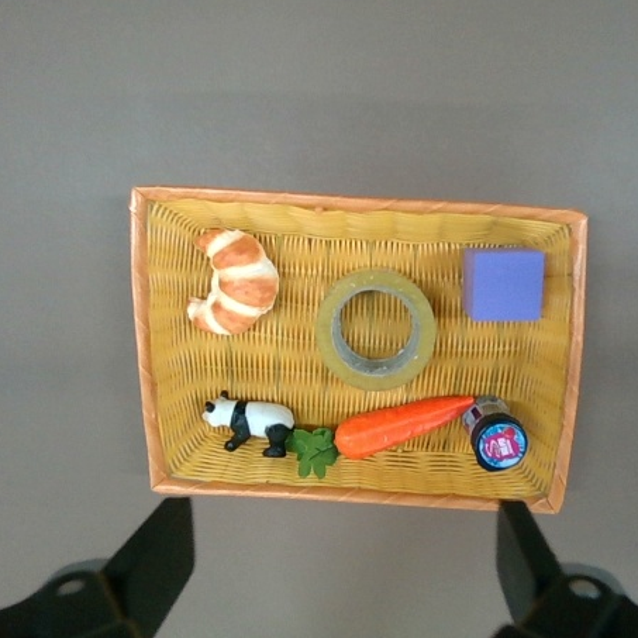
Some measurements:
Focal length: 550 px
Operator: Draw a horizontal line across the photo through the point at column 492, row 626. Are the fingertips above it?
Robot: Yes.
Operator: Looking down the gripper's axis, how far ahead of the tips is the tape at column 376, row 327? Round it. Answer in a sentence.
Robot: The remaining forward travel before the fingers are even with the tape at column 376, row 327 is 39 cm.
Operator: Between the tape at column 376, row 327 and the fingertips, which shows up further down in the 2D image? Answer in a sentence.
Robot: The fingertips are further down in the 2D image.
